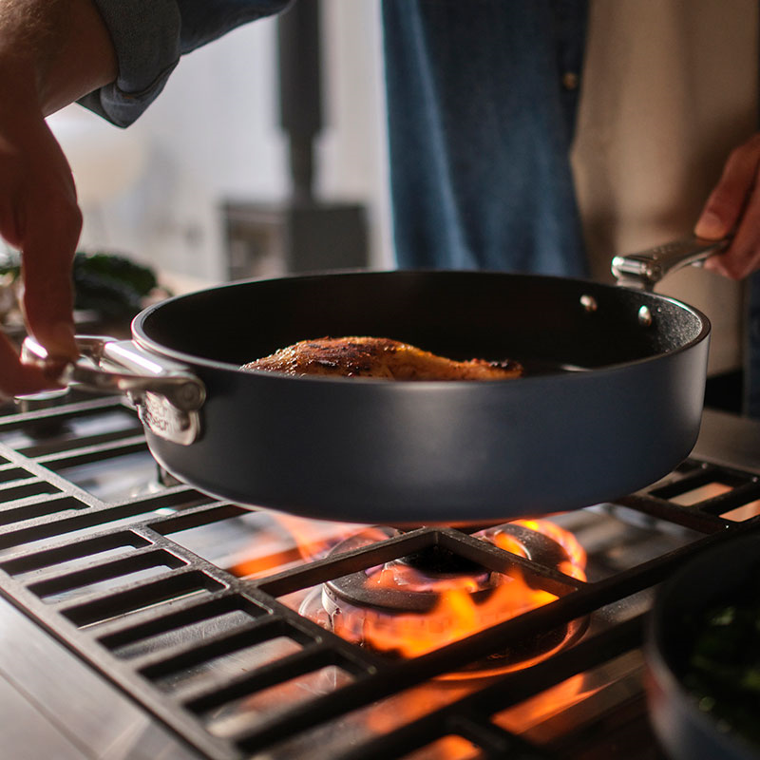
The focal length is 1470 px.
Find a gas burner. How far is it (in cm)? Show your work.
Pixel: (448, 598)
Edges: (303, 612), (582, 578)
Size in the image = √((582 − 303)² + (612 − 578)²) = 281 px
Actual size ≈ 13.9 cm
Distance from the camera = focal length × actual size ÷ size in the image = 1470 × 13.9 ÷ 281 = 72.7 cm
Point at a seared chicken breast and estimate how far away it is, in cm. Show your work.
Pixel: (379, 362)
Edges: (244, 364), (522, 370)
Size in the image = √((522 − 244)² + (370 − 364)²) = 278 px
Actual size ≈ 15.5 cm
Distance from the camera = focal length × actual size ÷ size in the image = 1470 × 15.5 ÷ 278 = 82.0 cm
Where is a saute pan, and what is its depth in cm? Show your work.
Pixel: (419, 430)
Edges: (29, 354), (704, 383)
Size in the image = √((704 − 29)² + (383 − 354)²) = 676 px
Actual size ≈ 30.1 cm
Distance from the camera = focal length × actual size ÷ size in the image = 1470 × 30.1 ÷ 676 = 65.5 cm
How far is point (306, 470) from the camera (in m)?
0.638
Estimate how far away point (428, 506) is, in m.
0.635
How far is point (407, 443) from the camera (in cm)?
62.3
